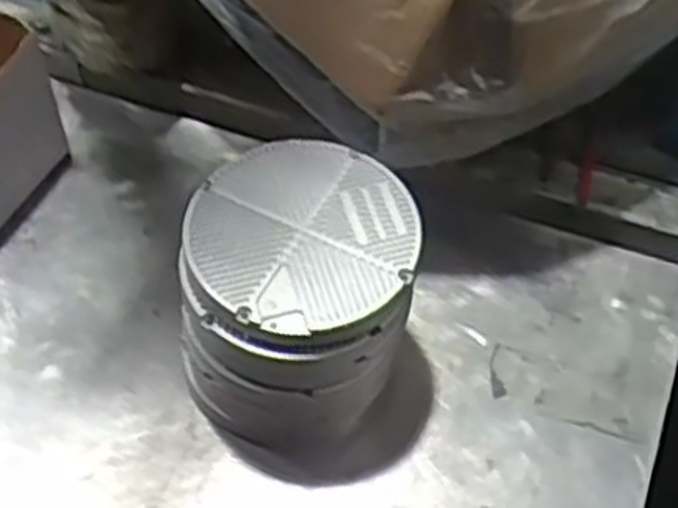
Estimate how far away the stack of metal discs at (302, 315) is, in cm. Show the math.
Edges: (304, 140), (304, 455)
Physical span ≈ 20.9 cm
Span in the image = 455 − 140 = 315 px
Focal length ≈ 1010 px
Distance from the camera = focal length × physical span ÷ span in the image = 1010 × 20.9 ÷ 315 = 67.0 cm
